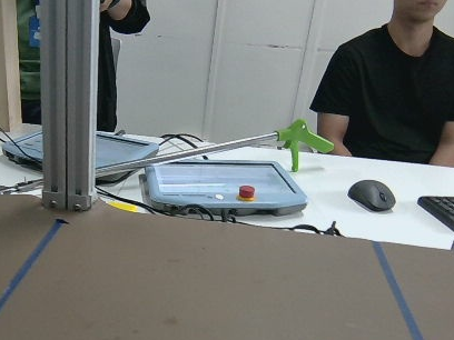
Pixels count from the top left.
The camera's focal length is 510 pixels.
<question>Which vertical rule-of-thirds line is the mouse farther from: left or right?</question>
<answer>Left</answer>
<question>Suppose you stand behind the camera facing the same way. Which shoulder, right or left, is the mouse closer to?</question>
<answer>Right</answer>
